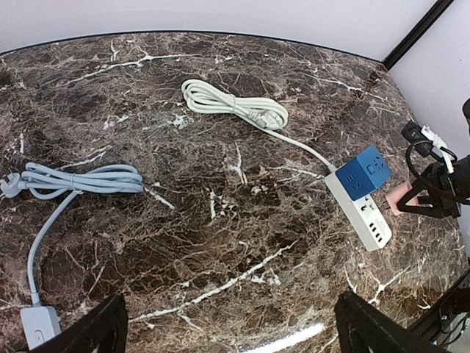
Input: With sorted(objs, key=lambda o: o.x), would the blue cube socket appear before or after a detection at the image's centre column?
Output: after
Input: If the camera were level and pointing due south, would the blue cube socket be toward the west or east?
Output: west
